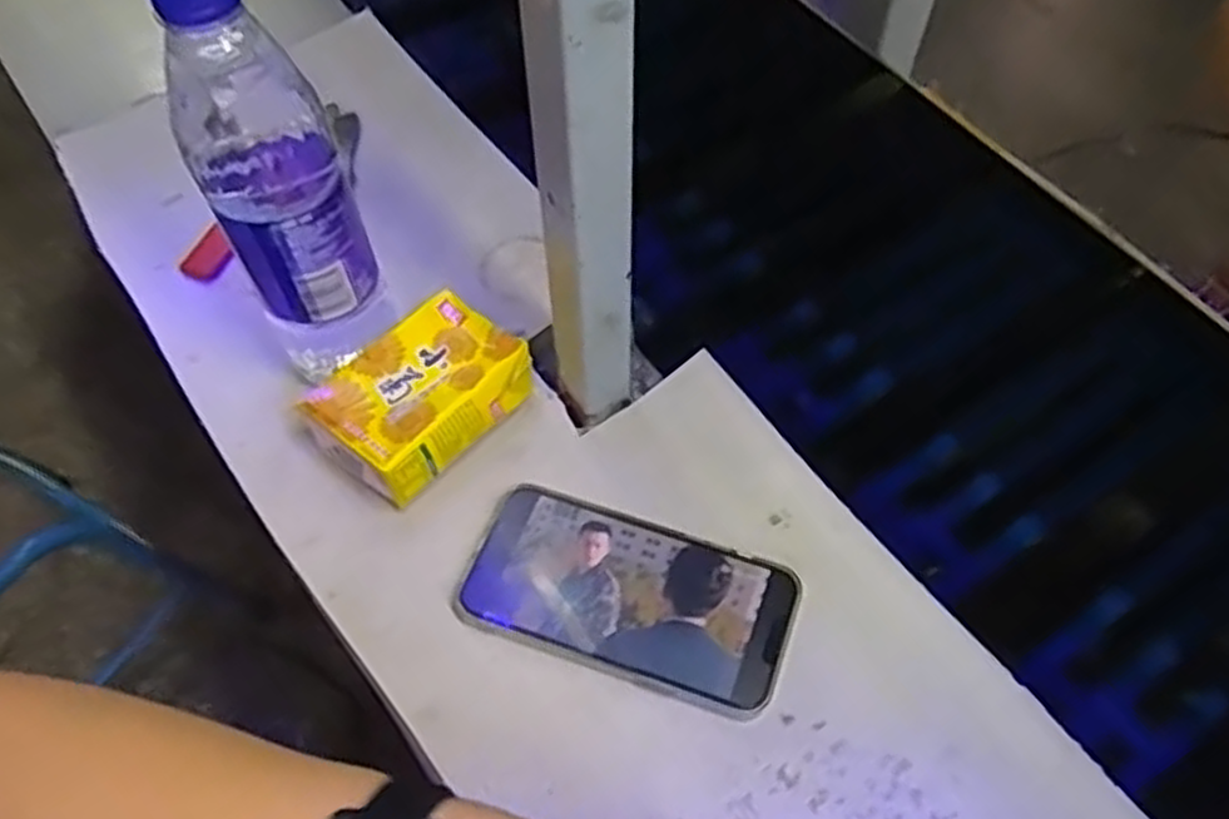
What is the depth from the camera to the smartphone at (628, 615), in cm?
46.1
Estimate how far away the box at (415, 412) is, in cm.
49.3
